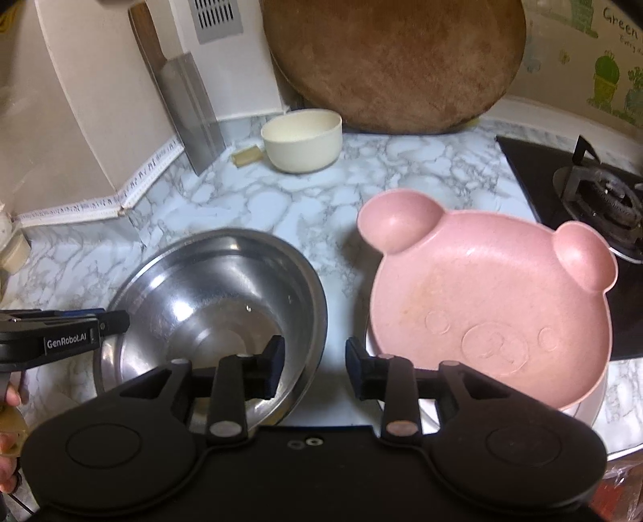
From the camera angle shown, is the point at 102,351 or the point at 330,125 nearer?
the point at 102,351

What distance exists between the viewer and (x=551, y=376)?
0.152 metres

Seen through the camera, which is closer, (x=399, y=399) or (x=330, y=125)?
(x=399, y=399)

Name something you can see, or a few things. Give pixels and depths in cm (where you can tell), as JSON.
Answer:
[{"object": "black stove", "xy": [583, 193]}, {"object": "pink bear plate", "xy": [486, 305], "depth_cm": 19.7}, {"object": "white plate", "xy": [583, 410]}]

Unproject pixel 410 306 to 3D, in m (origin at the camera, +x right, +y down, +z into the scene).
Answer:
(0.067, 0.024, 0.205)

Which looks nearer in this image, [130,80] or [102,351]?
[102,351]

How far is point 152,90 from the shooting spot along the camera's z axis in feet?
1.013

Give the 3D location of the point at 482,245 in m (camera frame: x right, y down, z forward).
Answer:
(0.134, -0.022, 0.214)

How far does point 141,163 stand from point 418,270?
0.356 metres

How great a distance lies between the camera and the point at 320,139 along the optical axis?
0.334m

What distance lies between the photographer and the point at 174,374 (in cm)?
7.8

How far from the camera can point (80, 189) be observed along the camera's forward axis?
11.74 inches

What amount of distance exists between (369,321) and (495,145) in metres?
0.407

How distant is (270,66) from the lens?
1.184ft

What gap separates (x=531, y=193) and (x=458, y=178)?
105 mm

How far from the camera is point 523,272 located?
19.9 cm

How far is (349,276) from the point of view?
0.865ft

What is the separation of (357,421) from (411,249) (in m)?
0.132
